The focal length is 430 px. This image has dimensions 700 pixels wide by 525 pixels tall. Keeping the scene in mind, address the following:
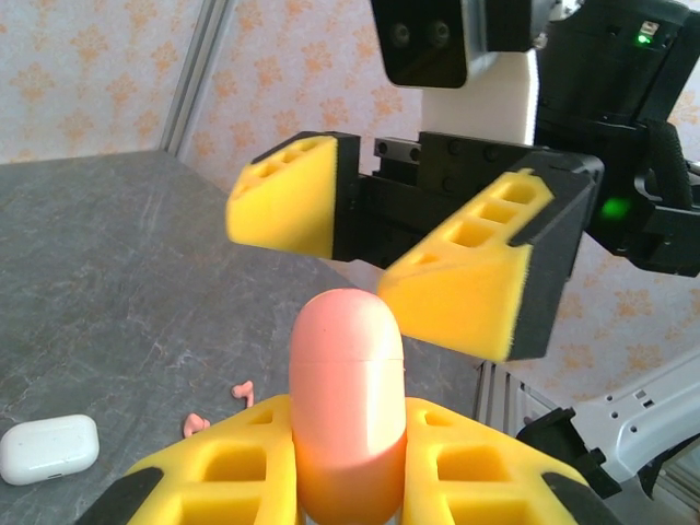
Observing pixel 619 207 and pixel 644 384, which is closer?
pixel 619 207

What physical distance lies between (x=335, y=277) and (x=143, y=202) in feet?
1.056

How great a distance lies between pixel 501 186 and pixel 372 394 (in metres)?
0.086

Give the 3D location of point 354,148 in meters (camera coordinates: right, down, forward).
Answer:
(0.005, -0.053, 0.198)

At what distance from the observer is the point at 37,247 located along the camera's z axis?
0.474 m

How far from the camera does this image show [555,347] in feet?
2.357

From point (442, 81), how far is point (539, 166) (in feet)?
0.179

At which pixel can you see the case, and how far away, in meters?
[347,406], 0.069 meters

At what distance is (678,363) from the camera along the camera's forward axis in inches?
15.27

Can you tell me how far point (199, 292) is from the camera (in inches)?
21.42

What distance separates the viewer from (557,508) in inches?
2.14

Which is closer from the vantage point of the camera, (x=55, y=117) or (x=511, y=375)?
(x=55, y=117)

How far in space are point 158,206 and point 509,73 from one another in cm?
60.4

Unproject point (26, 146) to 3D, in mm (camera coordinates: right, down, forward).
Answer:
(-449, -166, 602)

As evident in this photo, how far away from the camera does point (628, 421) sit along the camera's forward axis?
0.384 metres

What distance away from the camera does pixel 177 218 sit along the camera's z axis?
65.2 centimetres

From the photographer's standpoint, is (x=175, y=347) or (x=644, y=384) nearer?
(x=644, y=384)

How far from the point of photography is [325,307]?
0.076 metres
